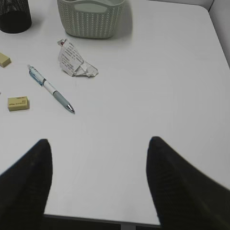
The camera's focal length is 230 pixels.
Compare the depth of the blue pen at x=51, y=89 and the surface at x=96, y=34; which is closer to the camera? The blue pen at x=51, y=89
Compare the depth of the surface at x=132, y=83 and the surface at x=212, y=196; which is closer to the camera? The surface at x=212, y=196
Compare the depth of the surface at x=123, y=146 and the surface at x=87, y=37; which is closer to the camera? The surface at x=123, y=146
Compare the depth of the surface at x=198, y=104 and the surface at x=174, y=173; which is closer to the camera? The surface at x=174, y=173
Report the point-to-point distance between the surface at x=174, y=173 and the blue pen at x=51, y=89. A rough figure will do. 15 inches
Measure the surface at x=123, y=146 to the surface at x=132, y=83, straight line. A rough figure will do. 6 inches
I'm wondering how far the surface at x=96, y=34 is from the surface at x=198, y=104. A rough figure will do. 10 inches
